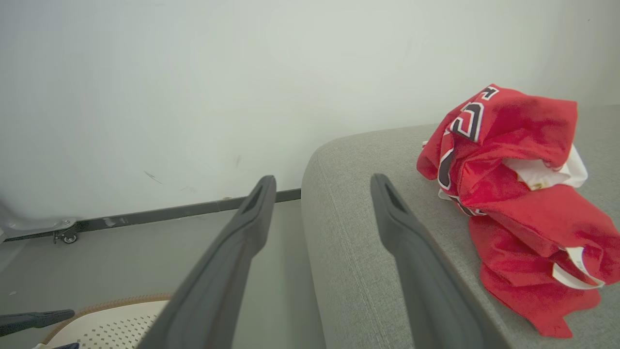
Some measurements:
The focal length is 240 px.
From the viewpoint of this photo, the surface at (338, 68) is 68 centimeters away.
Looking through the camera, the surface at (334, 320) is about 32 centimeters away.
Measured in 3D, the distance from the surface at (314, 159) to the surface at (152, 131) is 53 centimeters.
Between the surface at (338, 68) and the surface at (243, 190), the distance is 52 centimeters.
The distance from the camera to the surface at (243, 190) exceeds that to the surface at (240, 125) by 14 centimeters.
